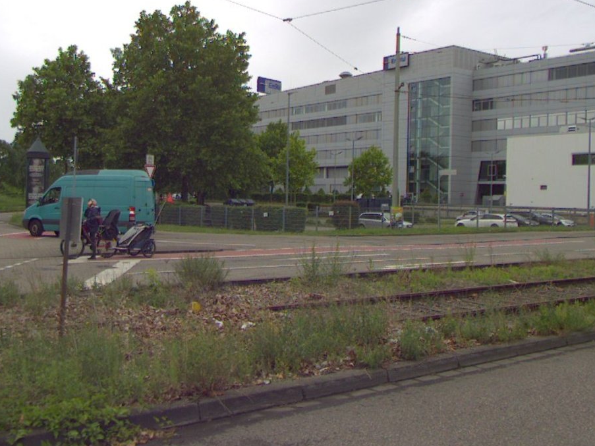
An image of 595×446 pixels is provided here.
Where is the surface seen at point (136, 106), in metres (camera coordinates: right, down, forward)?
(-11.33, -7.85, 44.20)

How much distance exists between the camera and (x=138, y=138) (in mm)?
44451

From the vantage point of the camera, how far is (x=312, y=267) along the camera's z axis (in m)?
11.9

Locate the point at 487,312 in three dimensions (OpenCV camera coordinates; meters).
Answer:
(2.16, 1.00, 8.22)

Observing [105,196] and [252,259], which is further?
[105,196]

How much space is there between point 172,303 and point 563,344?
453 cm

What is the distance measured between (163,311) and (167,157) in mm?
41300

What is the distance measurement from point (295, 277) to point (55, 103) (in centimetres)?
4308

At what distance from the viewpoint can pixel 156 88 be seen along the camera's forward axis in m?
45.9

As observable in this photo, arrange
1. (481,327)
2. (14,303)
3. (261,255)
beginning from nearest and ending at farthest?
(481,327), (14,303), (261,255)

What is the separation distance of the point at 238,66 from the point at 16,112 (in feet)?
59.9

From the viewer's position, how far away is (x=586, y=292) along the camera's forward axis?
12362 mm

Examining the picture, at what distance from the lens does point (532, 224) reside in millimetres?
41901

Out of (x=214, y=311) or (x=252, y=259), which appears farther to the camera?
(x=252, y=259)

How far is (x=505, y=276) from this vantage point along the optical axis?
14660mm

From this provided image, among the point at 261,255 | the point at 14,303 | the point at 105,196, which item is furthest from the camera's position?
the point at 105,196

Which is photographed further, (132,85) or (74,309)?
(132,85)

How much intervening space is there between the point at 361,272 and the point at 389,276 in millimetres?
542

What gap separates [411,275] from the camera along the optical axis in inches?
554

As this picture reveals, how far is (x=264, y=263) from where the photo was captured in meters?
15.6

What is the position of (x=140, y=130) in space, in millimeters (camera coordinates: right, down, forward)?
(-13052, -7383, 52189)

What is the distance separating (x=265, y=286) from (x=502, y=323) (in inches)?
166

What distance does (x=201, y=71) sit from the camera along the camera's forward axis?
45.3 m
